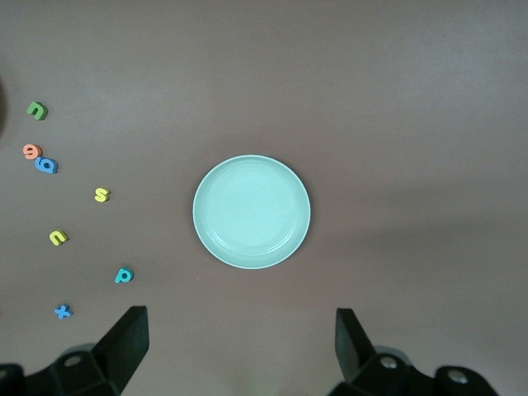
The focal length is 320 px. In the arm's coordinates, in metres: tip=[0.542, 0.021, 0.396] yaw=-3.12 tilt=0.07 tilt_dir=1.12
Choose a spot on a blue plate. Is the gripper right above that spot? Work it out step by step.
Blue plate: at (252, 202)
Where the gripper would land: (264, 193)
Error right in the picture ≈ -0.022 m
Error up in the picture ≈ -0.017 m
Picture right, in the arm's axes = (cos(yaw), sin(yaw)) = (cos(-3.12), sin(-3.12)) = (-1.000, -0.022)
Picture up, in the arm's axes = (-sin(yaw), cos(yaw)) = (0.022, -1.000)
Move = error right × picture right + error up × picture up = -0.022 × (-1.000, -0.022) + (-0.017) × (0.022, -1.000) = (0.022, 0.017) m
Goal = tip + move = (0.542, 0.021) + (0.022, 0.017) = (0.564, 0.038) m
Distance to move = √(0.022² + 0.017²) = 0.028 m
Lined up (within 0.02 m)? 0.028 ≥ 0.02, so no
